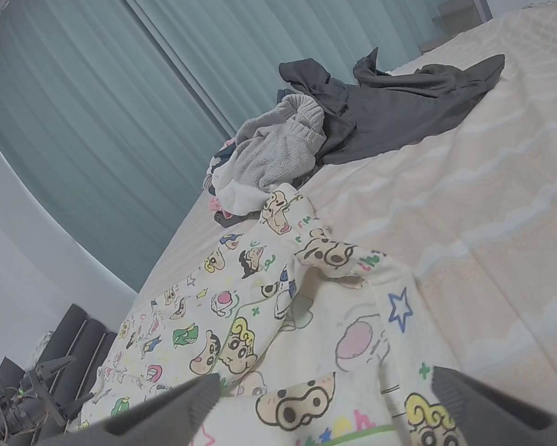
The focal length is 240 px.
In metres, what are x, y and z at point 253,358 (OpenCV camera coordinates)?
(-0.022, 0.103, 0.167)

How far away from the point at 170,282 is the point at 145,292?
0.19m

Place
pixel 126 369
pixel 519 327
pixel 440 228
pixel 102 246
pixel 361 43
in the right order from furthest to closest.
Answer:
pixel 102 246 → pixel 361 43 → pixel 126 369 → pixel 440 228 → pixel 519 327

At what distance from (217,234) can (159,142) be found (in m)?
1.31

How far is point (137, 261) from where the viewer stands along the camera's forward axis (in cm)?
195.6

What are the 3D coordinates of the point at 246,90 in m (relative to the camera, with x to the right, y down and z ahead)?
(-0.207, -0.791, 1.372)

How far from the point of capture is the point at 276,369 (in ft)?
0.50

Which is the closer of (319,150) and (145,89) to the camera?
(319,150)

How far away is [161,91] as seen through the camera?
1.36 m

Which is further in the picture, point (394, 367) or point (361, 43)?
point (361, 43)

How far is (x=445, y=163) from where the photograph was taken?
219 mm

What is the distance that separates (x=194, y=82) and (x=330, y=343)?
1.60 meters

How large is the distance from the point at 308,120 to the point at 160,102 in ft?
4.60

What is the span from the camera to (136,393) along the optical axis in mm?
234

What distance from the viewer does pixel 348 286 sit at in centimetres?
17.2

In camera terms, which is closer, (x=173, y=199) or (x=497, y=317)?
(x=497, y=317)

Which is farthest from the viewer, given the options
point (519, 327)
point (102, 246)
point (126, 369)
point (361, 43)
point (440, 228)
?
point (102, 246)

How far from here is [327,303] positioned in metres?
0.17

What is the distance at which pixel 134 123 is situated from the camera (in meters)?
1.44

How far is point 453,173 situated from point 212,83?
4.917ft

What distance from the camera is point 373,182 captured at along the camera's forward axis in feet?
0.92

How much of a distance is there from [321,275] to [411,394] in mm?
118

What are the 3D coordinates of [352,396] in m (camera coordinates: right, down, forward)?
(0.033, 0.083, 0.092)
